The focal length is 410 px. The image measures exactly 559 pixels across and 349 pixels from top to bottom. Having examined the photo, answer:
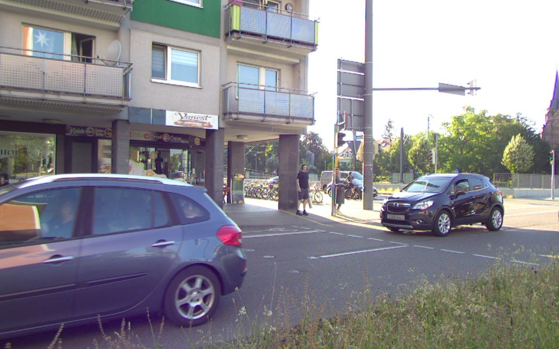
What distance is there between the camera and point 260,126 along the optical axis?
16.2 meters

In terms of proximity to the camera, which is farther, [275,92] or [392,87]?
[392,87]

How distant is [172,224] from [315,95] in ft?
41.9

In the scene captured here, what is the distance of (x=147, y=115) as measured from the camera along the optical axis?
1342cm

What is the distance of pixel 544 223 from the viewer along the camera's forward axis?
13543 millimetres

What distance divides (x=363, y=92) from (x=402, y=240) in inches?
453

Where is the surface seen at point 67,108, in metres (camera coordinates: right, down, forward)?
(-6.48, -1.95, 12.06)

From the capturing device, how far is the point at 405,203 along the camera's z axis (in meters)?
11.7

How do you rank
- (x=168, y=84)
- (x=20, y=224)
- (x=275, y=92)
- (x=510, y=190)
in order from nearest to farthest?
(x=20, y=224) → (x=168, y=84) → (x=275, y=92) → (x=510, y=190)

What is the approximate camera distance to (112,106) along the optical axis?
40.9 ft

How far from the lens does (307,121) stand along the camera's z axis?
1626 cm

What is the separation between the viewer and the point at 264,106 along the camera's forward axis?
1530 centimetres

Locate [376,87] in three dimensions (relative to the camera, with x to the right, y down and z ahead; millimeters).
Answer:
(4688, -4086, 20272)

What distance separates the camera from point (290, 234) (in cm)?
1063

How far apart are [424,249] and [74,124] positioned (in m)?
12.7

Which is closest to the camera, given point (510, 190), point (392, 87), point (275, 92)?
point (275, 92)

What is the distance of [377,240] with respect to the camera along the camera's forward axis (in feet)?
32.1

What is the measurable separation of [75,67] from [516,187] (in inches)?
1268

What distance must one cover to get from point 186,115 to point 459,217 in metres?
9.20

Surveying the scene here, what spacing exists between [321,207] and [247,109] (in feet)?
18.0

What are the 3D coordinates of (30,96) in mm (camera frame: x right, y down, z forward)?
(-7025, -2111, 11075)

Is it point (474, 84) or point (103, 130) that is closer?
point (103, 130)

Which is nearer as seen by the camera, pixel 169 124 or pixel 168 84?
pixel 168 84
